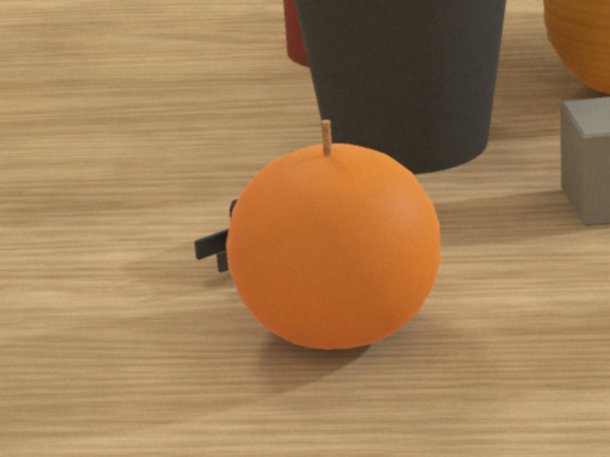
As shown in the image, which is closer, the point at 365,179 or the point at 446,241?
the point at 365,179

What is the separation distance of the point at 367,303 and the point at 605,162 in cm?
12.3

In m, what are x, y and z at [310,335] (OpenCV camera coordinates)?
(0.001, 0.030, 0.491)

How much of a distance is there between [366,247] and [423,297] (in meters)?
0.030

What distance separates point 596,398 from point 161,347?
129mm

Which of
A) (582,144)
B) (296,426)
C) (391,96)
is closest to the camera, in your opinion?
(296,426)

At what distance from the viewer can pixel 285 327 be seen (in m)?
0.492

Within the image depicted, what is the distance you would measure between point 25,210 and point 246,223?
15.1 cm

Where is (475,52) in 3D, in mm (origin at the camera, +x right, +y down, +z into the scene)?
(59, -61, 608)

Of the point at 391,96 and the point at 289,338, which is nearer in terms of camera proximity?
the point at 289,338

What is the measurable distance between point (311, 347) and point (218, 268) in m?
0.059

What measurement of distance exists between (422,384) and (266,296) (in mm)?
50

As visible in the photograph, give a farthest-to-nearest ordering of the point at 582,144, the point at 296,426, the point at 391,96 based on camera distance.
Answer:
1. the point at 391,96
2. the point at 582,144
3. the point at 296,426

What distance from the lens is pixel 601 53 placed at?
645 mm

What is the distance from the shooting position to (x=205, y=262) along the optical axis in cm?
57.0

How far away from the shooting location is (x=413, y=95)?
0.607 meters

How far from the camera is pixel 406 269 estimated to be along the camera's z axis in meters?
0.485

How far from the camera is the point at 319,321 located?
0.485 meters

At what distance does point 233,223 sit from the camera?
498 millimetres

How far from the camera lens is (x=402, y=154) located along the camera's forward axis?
62.0cm

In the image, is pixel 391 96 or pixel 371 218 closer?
pixel 371 218

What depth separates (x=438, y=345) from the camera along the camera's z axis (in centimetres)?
50.8

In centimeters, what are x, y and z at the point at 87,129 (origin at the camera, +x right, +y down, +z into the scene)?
(-8.5, -3.9, 68.8)
